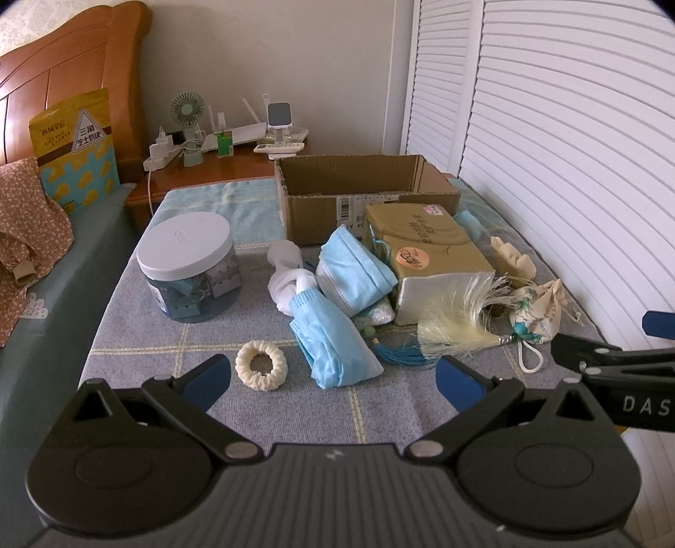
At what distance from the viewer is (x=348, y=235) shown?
0.296m

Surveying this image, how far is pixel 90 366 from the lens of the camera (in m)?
0.238

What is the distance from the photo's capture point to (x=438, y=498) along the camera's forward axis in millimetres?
44

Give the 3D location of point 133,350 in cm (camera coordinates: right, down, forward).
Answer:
(-19.5, 6.6, 25.8)

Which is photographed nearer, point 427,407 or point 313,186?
point 427,407

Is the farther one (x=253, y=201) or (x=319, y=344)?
(x=253, y=201)

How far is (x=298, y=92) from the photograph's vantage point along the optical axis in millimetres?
896

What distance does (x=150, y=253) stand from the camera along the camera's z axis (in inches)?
10.20

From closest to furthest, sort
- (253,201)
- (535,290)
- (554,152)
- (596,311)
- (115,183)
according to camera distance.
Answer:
(535,290), (596,311), (554,152), (253,201), (115,183)

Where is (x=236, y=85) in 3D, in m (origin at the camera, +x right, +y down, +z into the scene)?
(-0.316, -0.645, 0.842)

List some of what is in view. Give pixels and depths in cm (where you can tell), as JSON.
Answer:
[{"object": "grey checked cloth", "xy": [270, 413], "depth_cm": 22.2}, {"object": "lidded clear jar", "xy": [190, 266]}, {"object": "wooden nightstand", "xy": [220, 165], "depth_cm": 76.0}, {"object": "open cardboard box", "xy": [363, 194]}, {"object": "knotted white cloth", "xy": [283, 283], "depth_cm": 29.2}, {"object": "cream scrunchie", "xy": [260, 366], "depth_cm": 25.6}]

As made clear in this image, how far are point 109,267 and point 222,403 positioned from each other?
1.925ft

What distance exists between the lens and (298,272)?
0.945 feet

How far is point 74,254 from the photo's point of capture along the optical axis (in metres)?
0.506

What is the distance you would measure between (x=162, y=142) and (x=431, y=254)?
0.846 metres

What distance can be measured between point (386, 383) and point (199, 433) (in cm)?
20.0

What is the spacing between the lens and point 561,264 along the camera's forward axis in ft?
1.176

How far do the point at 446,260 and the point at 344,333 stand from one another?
11.4 centimetres
